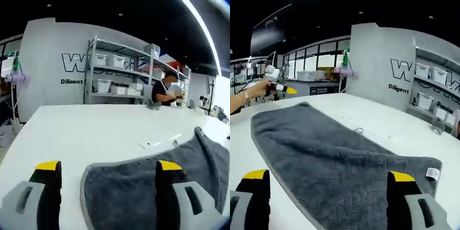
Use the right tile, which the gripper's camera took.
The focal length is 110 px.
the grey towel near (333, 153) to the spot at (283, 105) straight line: 49cm.
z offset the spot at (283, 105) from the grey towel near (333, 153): 32cm.
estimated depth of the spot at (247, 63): 405cm.
